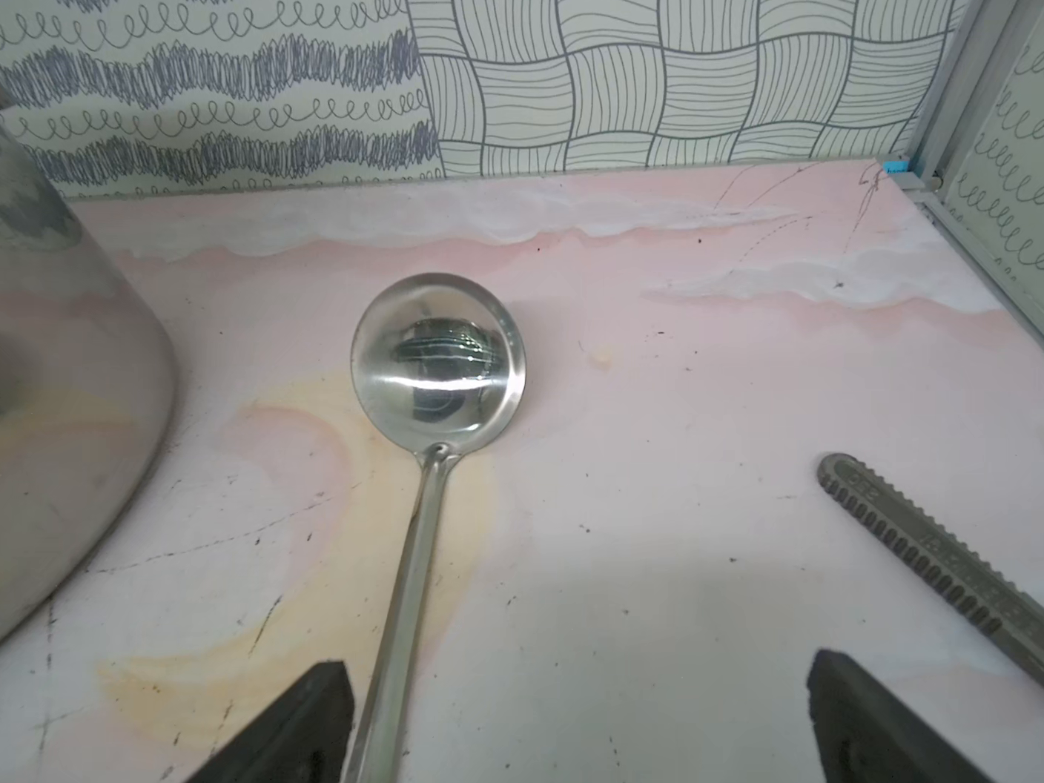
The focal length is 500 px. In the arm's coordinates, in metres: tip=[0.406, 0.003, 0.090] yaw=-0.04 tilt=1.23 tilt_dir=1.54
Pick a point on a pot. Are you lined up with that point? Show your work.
Pot: pixel (24, 425)
Going straight down, the gripper lands at: (581, 764)
Gap right in the image ≈ -0.186 m
Gap up in the image ≈ 0.077 m
Image right, in the arm's axes = (cos(yaw), sin(yaw)) = (cos(-0.04), sin(-0.04)) = (0.999, -0.040)
Image up, in the arm's axes = (-sin(yaw), cos(yaw)) = (0.040, 0.999)
Move = gap right × image right + gap up × image up = -0.186 × (0.999, -0.040) + 0.077 × (0.040, 0.999) = (-0.183, 0.084) m
New position = tip + move = (0.406, 0.003) + (-0.183, 0.084) = (0.223, 0.087) m
Distance to move = √((-0.183)² + 0.084²) = 0.201 m
Lined up (within 0.02 m)? 0.201 ≥ 0.02, so no
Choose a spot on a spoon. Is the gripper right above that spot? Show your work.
Spoon: pixel (419, 526)
Going straight down, the gripper lands at: (581, 764)
Gap right in the image ≈ -0.065 m
Gap up in the image ≈ 0.071 m
Image right, in the arm's axes = (cos(yaw), sin(yaw)) = (cos(-0.04), sin(-0.04)) = (0.999, -0.040)
Image up, in the arm's axes = (-sin(yaw), cos(yaw)) = (0.040, 0.999)
Move = gap right × image right + gap up × image up = -0.065 × (0.999, -0.040) + 0.071 × (0.040, 0.999) = (-0.062, 0.074) m
New position = tip + move = (0.406, 0.003) + (-0.062, 0.074) = (0.344, 0.077) m
Distance to move = √((-0.062)² + 0.074²) = 0.097 m
Lined up (within 0.02 m)? 0.097 ≥ 0.02, so no
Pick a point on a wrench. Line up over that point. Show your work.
Wrench: pixel (987, 588)
Going straight down, the gripper lands at: (581, 764)
Gap right in the image ≈ 0.136 m
Gap up in the image ≈ 0.044 m
Image right, in the arm's axes = (cos(yaw), sin(yaw)) = (cos(-0.04), sin(-0.04)) = (0.999, -0.040)
Image up, in the arm's axes = (-sin(yaw), cos(yaw)) = (0.040, 0.999)
Move = gap right × image right + gap up × image up = 0.136 × (0.999, -0.040) + 0.044 × (0.040, 0.999) = (0.138, 0.039) m
New position = tip + move = (0.406, 0.003) + (0.138, 0.039) = (0.544, 0.042) m
Distance to move = √(0.138² + 0.039²) = 0.143 m
Lined up to begin with (within 0.02 m)? 0.143 ≥ 0.02, so no
